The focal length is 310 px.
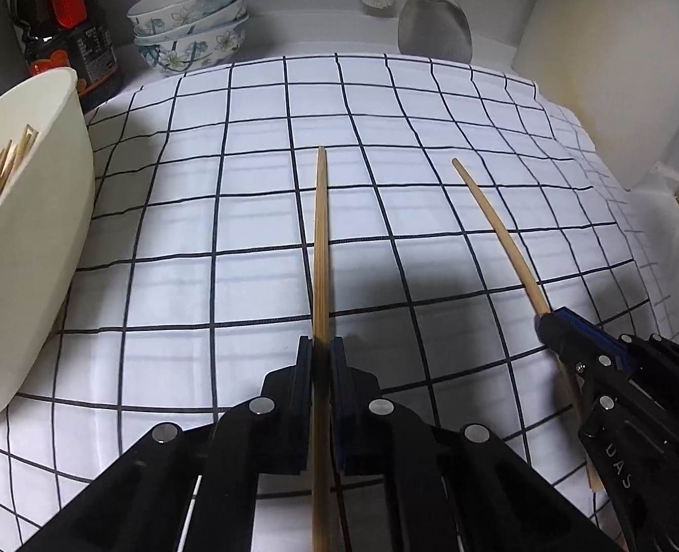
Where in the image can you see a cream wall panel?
(614, 61)

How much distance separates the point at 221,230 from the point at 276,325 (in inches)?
2.40

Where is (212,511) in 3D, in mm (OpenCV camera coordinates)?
(-22, 44, 42)

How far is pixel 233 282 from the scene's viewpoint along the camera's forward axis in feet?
0.470

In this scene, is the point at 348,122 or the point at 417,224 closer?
the point at 417,224

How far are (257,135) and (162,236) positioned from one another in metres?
0.098

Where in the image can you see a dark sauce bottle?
[67,26]

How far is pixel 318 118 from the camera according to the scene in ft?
0.690

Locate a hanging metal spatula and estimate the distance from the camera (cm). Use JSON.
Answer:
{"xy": [435, 26], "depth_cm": 23.3}

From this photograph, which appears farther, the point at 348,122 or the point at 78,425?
the point at 348,122

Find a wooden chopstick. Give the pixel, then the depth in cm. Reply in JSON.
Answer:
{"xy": [322, 244], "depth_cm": 15.5}

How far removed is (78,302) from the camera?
0.124 m

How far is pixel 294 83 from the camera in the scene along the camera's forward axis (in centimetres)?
21.7

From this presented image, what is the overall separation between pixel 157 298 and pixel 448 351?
14.2cm

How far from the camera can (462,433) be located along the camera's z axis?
68 mm

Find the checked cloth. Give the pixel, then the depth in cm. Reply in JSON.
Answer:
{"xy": [244, 213], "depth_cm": 16.3}

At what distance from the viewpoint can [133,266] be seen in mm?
139

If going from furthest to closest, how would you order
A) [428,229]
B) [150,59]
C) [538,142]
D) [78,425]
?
[538,142] → [150,59] → [428,229] → [78,425]

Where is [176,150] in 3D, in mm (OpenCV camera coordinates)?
(-112, -87, 183)

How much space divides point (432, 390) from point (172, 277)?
0.135m

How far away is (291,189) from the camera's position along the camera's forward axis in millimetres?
174

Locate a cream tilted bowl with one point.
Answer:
(32, 254)

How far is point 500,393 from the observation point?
0.130 metres
